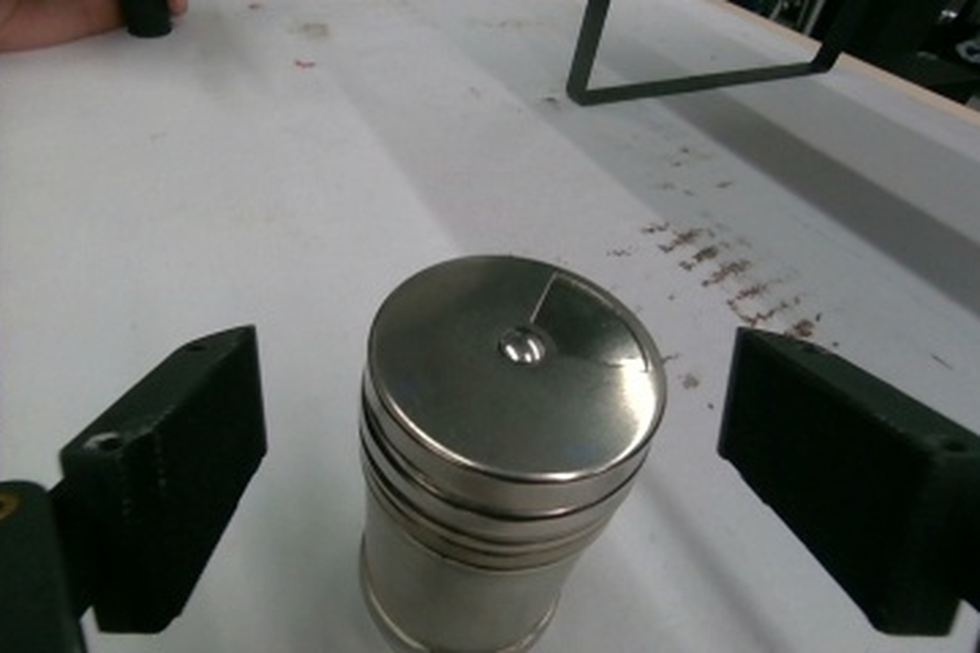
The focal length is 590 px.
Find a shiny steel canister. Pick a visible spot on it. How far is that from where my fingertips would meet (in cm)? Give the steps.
Where the fingertips would meet: at (484, 359), depth ≈ 11.2 cm
Shiny steel canister: at (515, 382), depth ≈ 8.4 cm
Ahead = object depth - fingertip depth = 8.4 - 11.2 = -2.8 cm
Right of the fingertips ≈ 0.2 cm
Down from the fingertips ≈ 0.2 cm
Total distance = sqrt(ahead^2 + right^2 + down^2) = sqrt((-2.8)^2 + 0.2^2 + 0.2^2) = 2.8 cm
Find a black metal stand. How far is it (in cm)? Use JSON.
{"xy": [649, 88], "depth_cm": 33.7}
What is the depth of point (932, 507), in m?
0.064
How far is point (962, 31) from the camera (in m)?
2.372
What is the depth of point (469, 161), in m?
0.266
